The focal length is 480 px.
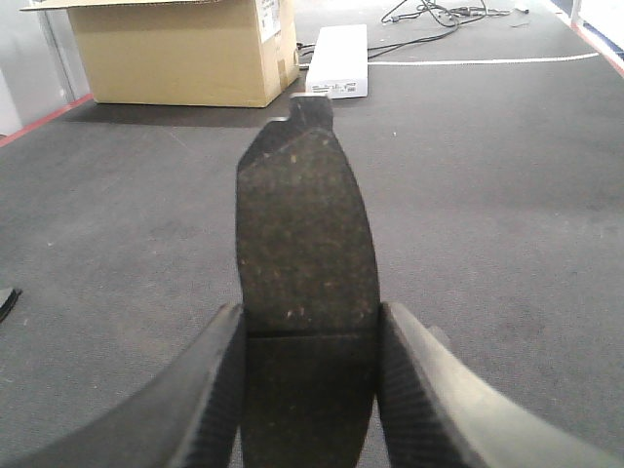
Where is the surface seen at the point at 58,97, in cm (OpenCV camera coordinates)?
(-64.9, -31.3, 124.9)

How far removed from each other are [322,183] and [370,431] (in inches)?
12.05

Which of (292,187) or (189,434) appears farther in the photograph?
(292,187)

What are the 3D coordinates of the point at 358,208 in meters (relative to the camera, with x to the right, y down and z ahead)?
(0.012, -0.003, 0.125)

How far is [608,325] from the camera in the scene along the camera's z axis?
453 millimetres

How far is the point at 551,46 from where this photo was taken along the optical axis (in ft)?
4.28

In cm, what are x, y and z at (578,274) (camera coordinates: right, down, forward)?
(28.5, 6.0, 51.8)

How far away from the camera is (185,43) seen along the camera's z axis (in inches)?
40.89

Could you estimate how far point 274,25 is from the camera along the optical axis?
106.2cm

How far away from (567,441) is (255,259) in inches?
3.10

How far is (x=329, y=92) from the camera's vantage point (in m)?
1.08

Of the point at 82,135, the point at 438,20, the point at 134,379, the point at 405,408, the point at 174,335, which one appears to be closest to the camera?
the point at 405,408

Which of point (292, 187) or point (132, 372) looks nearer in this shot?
point (292, 187)

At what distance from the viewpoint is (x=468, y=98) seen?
1.01m

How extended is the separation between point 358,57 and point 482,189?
0.63 metres

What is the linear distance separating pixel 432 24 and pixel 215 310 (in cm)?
148.8

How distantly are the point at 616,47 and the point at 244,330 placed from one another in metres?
1.49

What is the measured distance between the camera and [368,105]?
103.6 cm

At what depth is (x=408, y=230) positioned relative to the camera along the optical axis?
2.019 ft

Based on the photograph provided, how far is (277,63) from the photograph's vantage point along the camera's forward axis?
1.11m

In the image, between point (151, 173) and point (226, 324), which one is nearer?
point (226, 324)

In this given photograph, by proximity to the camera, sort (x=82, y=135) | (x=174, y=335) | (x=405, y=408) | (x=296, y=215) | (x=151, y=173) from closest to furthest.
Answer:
1. (x=405, y=408)
2. (x=296, y=215)
3. (x=174, y=335)
4. (x=151, y=173)
5. (x=82, y=135)

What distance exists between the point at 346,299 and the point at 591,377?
14.84 inches
